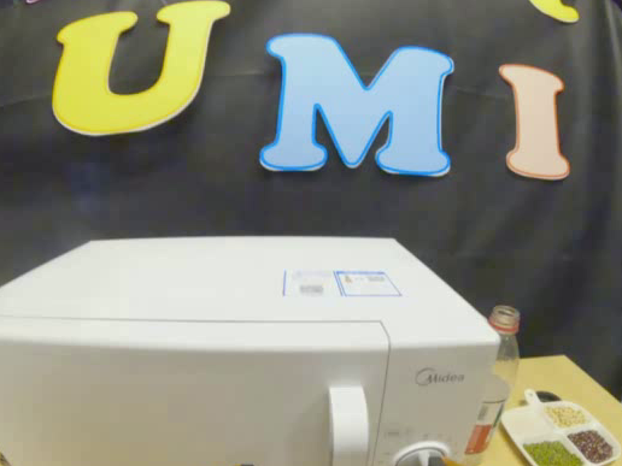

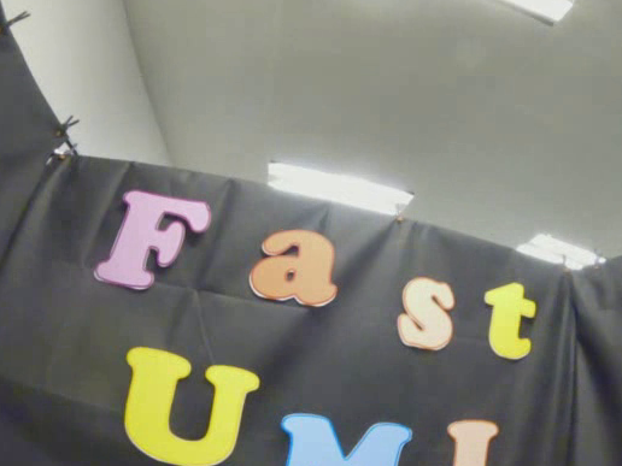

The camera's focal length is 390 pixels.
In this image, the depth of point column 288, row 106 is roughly one hundred eighteen inches.
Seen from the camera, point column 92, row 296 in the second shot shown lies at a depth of thirty-seven inches.
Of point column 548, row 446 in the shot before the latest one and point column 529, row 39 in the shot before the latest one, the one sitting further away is point column 529, row 39 in the shot before the latest one.
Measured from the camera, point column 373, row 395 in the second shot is thirty-seven inches away.
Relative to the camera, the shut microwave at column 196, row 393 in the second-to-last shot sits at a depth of eight inches.
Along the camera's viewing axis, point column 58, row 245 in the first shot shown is twenty-five inches out.
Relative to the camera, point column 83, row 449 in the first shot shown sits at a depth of eight inches.
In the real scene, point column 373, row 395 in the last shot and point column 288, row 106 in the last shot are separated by one hundred six inches, point to point.
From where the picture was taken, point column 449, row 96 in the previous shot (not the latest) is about twenty-eight inches away.
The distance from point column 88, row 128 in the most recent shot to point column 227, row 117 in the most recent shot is fifty-one inches.
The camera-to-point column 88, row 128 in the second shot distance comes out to ninety-two inches.
